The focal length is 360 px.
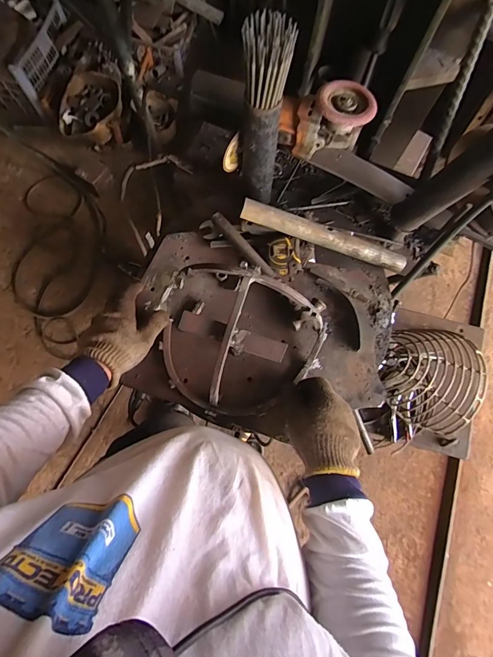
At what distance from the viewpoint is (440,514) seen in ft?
3.984

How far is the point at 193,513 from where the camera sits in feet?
1.021

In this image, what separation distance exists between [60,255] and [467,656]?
190.8cm

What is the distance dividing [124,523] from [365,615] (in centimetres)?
26.5

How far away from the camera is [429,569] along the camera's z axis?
1156mm

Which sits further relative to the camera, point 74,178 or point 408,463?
point 74,178

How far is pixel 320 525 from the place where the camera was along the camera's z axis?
419mm

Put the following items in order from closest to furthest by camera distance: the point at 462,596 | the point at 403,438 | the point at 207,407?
the point at 207,407
the point at 403,438
the point at 462,596

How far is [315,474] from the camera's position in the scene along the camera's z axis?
0.433 meters

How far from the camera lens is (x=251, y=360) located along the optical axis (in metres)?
0.567

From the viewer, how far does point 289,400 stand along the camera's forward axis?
1.644 ft

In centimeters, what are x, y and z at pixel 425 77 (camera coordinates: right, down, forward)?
(29.6, -41.5, 60.0)

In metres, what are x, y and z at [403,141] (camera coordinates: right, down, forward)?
(0.340, -0.405, 0.784)

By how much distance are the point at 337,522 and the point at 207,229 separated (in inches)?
18.61

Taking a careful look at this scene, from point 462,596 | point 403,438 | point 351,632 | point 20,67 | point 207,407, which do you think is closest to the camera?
point 351,632

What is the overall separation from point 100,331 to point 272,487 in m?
0.314

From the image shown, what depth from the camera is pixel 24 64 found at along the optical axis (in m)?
1.347

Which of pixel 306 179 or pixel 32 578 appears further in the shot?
pixel 306 179

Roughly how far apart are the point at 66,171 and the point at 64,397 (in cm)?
138.7

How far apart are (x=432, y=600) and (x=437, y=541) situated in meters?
0.171

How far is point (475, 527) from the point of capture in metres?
1.217

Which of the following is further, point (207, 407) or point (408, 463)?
point (408, 463)

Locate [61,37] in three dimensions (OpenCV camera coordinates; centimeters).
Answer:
(-72.9, -114.6, 142.9)
